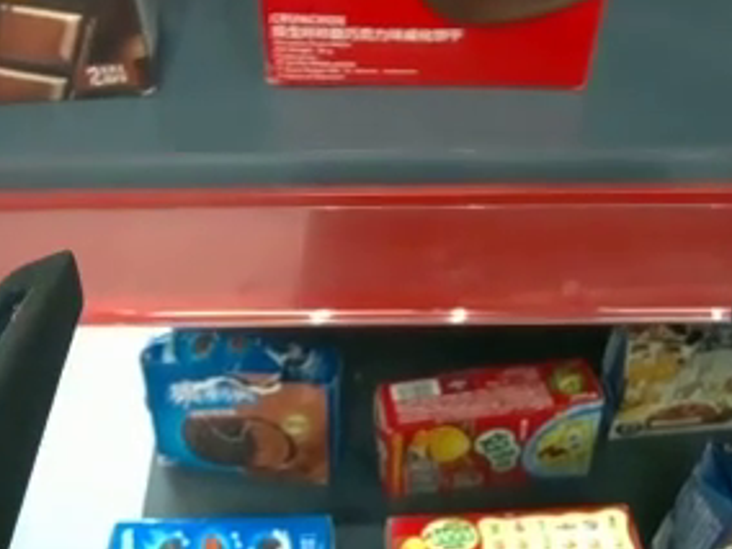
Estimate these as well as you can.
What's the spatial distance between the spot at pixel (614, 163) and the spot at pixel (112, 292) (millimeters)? Around 149 mm
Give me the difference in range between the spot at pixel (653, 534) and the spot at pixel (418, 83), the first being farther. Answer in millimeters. Around 321 mm
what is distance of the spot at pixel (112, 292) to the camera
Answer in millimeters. Around 248 mm
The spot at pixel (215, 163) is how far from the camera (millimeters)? Around 239 mm
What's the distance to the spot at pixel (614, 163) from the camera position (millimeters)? Around 240 mm
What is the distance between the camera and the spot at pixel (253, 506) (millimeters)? Around 591 mm
